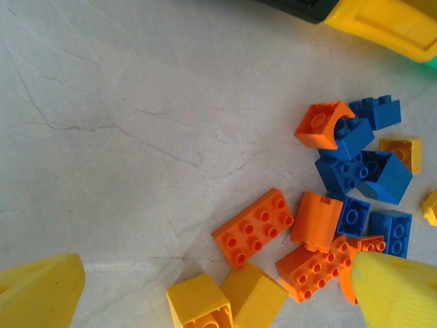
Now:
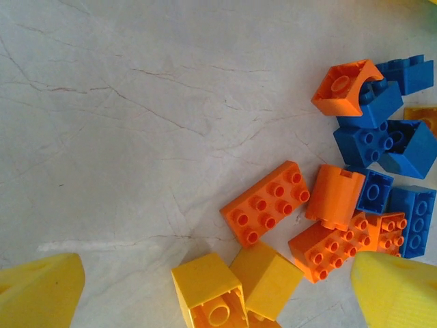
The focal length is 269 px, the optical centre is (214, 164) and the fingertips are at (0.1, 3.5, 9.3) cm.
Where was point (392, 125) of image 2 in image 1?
[368, 155]
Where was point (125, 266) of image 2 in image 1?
[124, 285]
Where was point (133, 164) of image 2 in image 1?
[134, 192]
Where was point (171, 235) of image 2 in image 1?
[166, 257]
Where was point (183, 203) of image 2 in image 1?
[177, 227]
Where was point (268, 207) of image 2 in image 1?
[255, 231]
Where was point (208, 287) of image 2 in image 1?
[199, 305]
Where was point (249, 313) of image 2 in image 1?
out of view
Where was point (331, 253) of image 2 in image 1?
[314, 274]
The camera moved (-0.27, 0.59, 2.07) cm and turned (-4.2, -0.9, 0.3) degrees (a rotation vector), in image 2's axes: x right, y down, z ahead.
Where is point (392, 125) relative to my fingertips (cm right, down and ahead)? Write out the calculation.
Same point in image 1: (368, 155)
Lens distortion: small
Without the rotation = (368, 155) rotated by (4.2, 0.9, -0.3) degrees = (374, 134)
Shift in x = 374 - 392 = -18 px
Pixels from centre = 374 - 214 = 160 px
Depth = (focal length * move right - pixels from centre * move ahead) / shift = (269 * (-0.27) - 160 * 2.07) / (-18) = (-72.63 - 331.2) / (-18) = -403.83 / (-18) = 22.4 cm
Right of the camera: about 15.0 cm
Down from the camera: about -3.3 cm
From the fingertips = (right, down, depth) - fingertips = (15.0, -3.3, 22.4) - (0.1, 3.5, 9.3) = (14.9, -6.8, 13.1) cm
If I closed now, would that point be between the fingertips? no
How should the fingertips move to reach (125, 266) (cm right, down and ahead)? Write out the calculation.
Same point in image 1: (124, 285)
Lens distortion: small
Without the rotation = (124, 285) rotated by (4.2, 0.9, -0.3) degrees = (132, 262)
Shift in x = 132 - 125 = 7 px, too small to triangulate
Depth by eye: about 16.3 cm
Right of the camera = (x - centre x) * depth / focal length = (125 - 214) * 16.3 / 269 = -5.4 cm
Down from the camera = (y - centre y) * depth / focal length = (266 - 164) * 16.3 / 269 = 6.2 cm
From the fingertips = (right, down, depth) - fingertips = (-5.4, 6.2, 16.3) - (0.1, 3.5, 9.3) = (-5.5, 2.7, 7.0) cm
If I closed now, would that point be between the fingertips? no
